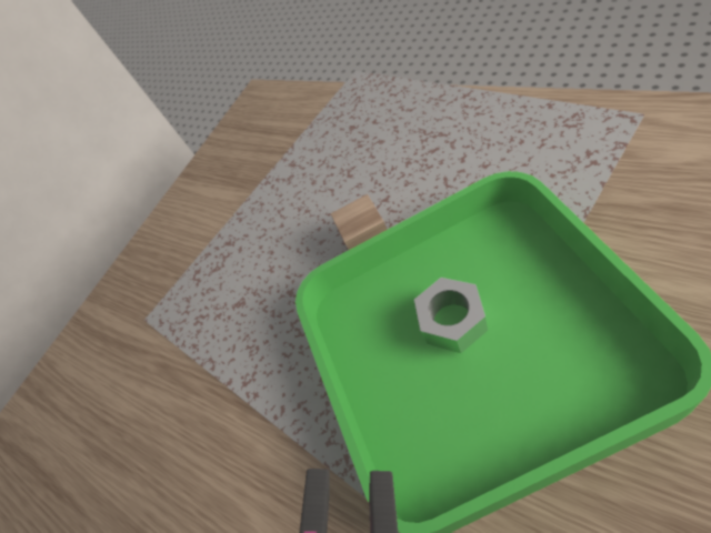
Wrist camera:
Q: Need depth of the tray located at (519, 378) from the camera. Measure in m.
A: about 0.272 m
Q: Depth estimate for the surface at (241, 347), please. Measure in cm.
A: about 34.6 cm
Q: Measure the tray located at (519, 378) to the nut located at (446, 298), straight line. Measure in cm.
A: about 6.4 cm
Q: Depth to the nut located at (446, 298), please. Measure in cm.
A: about 30.1 cm
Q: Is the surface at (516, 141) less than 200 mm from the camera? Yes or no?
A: no
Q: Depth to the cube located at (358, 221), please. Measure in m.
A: about 0.335 m
